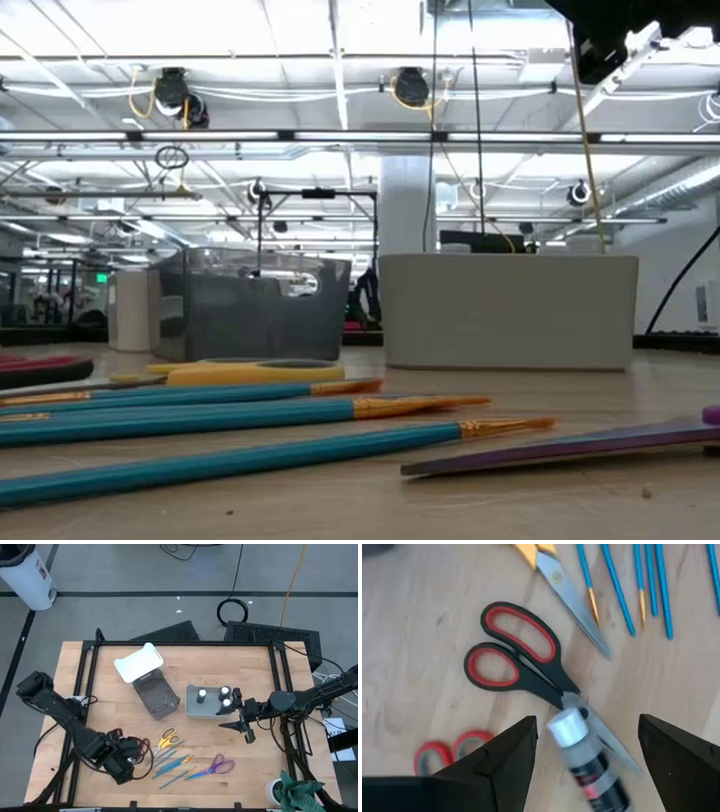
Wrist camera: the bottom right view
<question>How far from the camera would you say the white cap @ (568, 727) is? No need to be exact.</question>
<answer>Roughly 7 in from the viewpoint.</answer>
